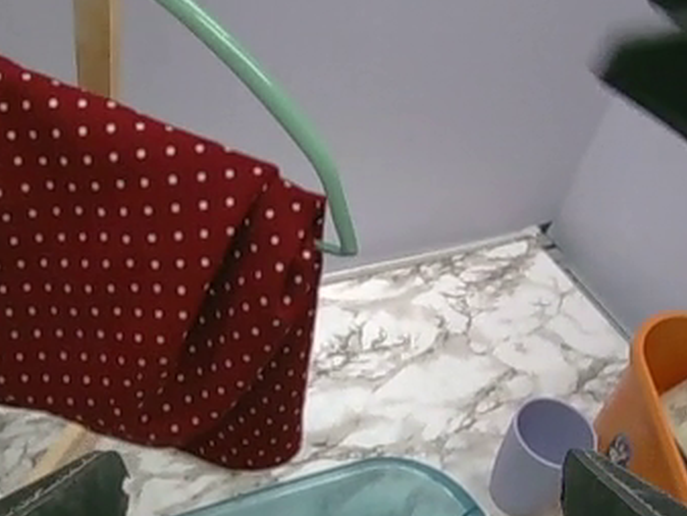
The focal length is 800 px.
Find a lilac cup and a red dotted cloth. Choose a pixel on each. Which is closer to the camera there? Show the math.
Lilac cup: pixel (549, 429), depth ≈ 74.9 cm
Red dotted cloth: pixel (100, 268), depth ≈ 36.8 cm
Depths: 36.8 < 74.9
Answer: red dotted cloth
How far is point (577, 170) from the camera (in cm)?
106.7
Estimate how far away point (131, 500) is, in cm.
69.6
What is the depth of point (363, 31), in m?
0.734
